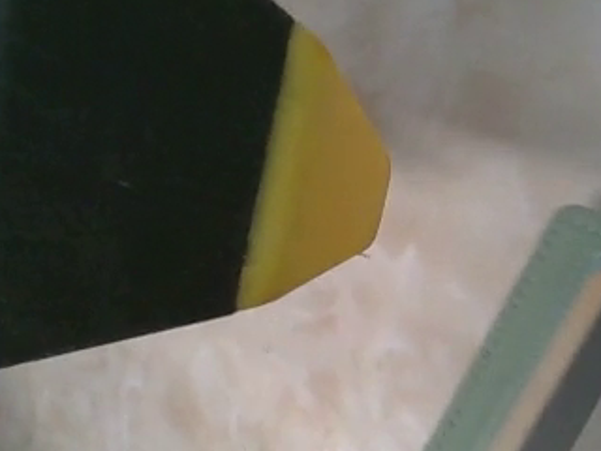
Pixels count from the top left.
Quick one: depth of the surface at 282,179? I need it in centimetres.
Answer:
Roughly 9.2 cm.
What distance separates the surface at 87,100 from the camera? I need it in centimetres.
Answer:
It's roughly 8.2 cm from the lens.
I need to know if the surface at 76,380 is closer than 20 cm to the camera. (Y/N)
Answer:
N
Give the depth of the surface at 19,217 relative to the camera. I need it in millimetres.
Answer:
The camera is 80 mm from the surface at 19,217.
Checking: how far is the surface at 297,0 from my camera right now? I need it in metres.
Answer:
Approximately 0.259 m.
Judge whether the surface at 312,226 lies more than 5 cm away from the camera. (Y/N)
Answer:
Y
